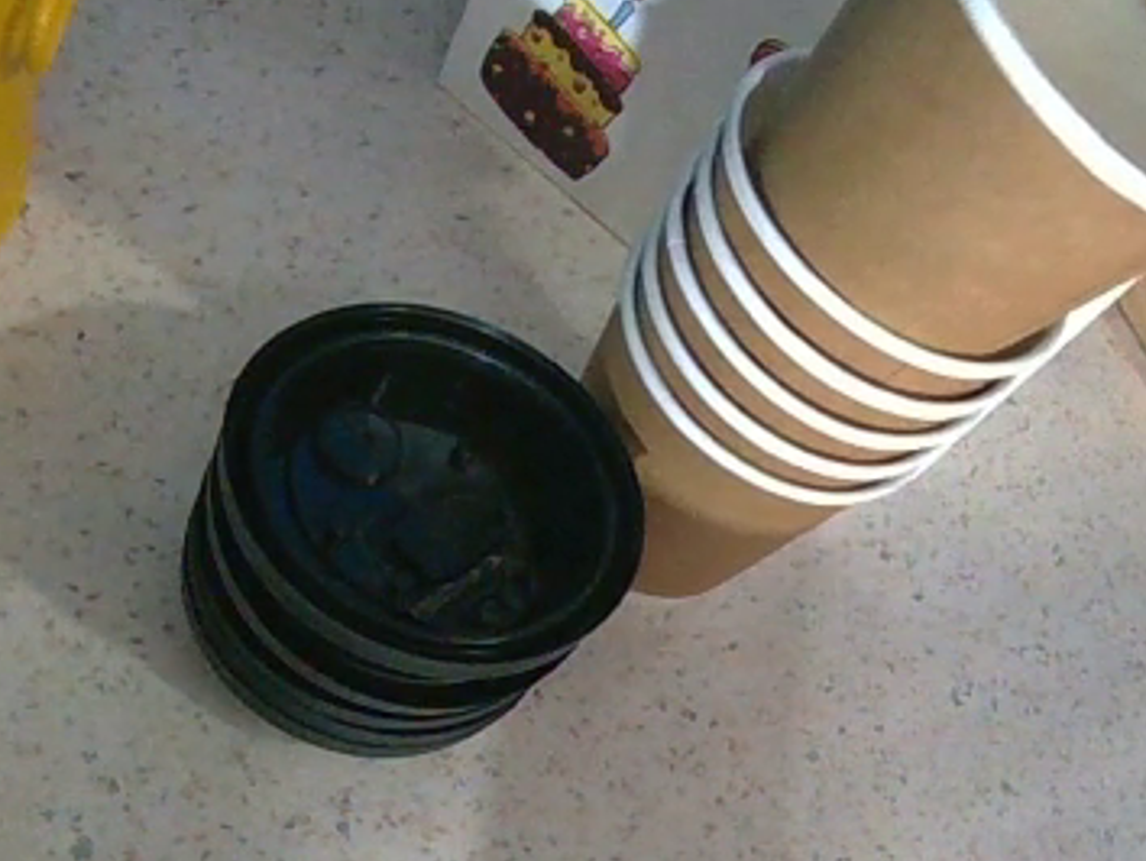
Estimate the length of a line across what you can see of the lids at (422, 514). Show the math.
True span: about 10.1 cm
Endpoints: (344, 751), (486, 324)
Span in the image = sqrt((486 - 344)^2 + (751 - 324)^2) = 450 px
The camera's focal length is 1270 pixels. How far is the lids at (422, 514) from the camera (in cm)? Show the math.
Distance from the camera = focal length * true span / span in the image = 1270 * 10.1 / 450 = 28.5 cm
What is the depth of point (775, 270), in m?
0.24
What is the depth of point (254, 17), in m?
0.40
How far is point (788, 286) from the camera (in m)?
0.24
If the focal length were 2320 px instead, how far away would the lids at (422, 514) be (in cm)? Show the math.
Distance from the camera = focal length * true span / span in the image = 2320 * 10.1 / 450 = 52.1 cm
